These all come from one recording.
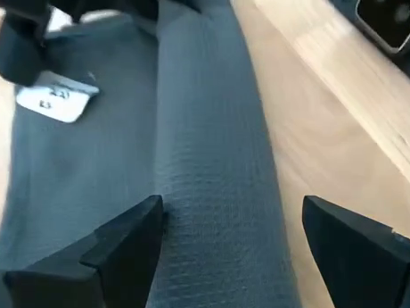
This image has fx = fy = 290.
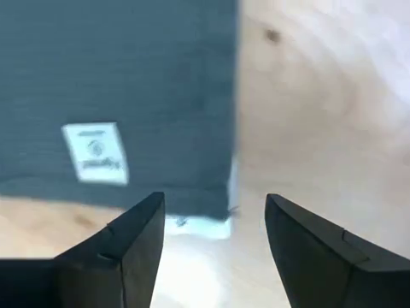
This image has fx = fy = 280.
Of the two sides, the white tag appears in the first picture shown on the left.
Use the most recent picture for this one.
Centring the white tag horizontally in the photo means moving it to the right.
